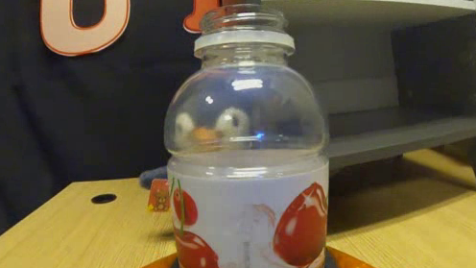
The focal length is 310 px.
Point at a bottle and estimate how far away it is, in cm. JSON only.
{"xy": [246, 134], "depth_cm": 9.5}
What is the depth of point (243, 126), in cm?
9.6
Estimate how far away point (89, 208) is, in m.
0.54
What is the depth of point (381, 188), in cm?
48.1
